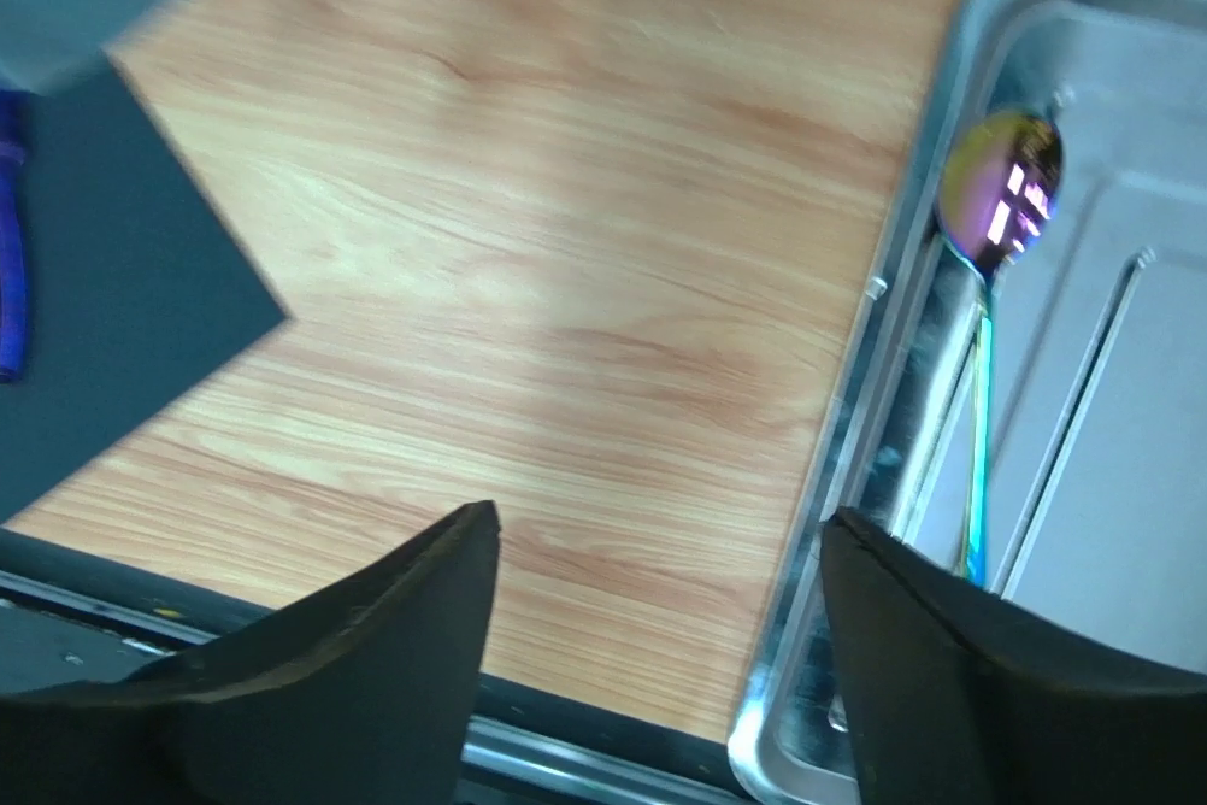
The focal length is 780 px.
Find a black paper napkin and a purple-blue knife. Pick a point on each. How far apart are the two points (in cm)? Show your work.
Black paper napkin: pixel (95, 344), depth ≈ 34.1 cm
Purple-blue knife: pixel (7, 271), depth ≈ 33.6 cm
Gap in the image plane ≈ 4.7 cm
Depth gap = 34.1 - 33.6 = 0.5 cm
Total distance = √(gap in the image plane² + depth gap²) = √(4.7² + 0.5²) = 4.7 cm
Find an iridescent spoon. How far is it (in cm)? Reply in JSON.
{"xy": [1001, 187], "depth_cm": 25.6}
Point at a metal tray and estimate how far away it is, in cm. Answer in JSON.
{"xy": [1199, 363], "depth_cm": 27.6}
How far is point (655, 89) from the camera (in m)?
0.280
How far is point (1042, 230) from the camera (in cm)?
27.1
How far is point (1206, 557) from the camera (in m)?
0.294
